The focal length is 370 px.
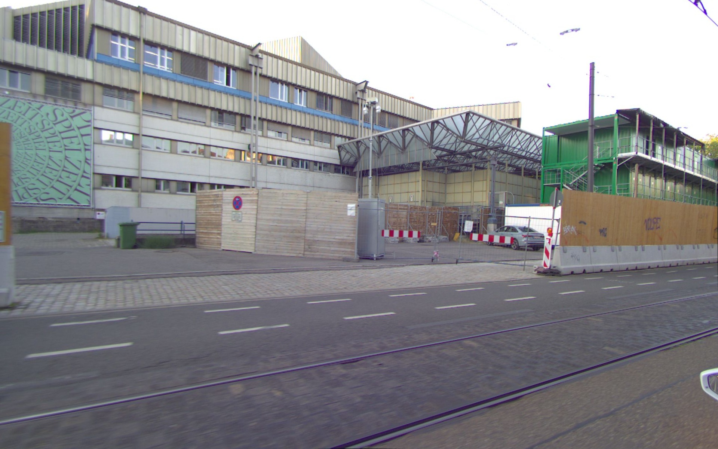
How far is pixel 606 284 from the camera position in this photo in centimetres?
1053

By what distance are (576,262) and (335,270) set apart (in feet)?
30.6

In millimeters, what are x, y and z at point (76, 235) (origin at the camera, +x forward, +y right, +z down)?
(18591, -14431, 388)

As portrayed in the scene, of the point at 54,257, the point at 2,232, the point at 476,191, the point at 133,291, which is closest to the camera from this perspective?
the point at 2,232

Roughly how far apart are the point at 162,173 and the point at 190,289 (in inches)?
925

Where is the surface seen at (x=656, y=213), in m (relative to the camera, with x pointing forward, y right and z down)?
(17.26, 13.82, -0.61)

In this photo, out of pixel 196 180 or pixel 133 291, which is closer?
pixel 133 291

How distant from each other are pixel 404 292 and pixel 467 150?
937 inches

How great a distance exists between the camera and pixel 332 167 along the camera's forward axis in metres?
38.4

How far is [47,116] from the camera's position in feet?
77.4

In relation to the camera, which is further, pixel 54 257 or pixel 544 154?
pixel 544 154

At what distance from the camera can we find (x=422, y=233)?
26.7m

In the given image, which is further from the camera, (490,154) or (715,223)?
(490,154)

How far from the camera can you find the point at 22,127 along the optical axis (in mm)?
22847

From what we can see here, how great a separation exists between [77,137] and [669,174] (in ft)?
143

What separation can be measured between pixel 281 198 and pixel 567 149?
2402cm

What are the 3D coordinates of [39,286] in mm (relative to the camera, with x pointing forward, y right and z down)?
(7870, -6893, 1211)

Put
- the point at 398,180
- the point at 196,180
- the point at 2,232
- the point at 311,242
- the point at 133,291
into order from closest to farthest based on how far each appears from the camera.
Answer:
the point at 2,232, the point at 133,291, the point at 311,242, the point at 196,180, the point at 398,180

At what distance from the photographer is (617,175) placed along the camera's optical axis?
1012 inches

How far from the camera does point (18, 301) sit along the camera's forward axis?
657 cm

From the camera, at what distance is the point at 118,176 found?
31148 mm

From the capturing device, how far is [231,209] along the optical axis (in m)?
15.1

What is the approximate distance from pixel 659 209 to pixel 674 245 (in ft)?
8.50
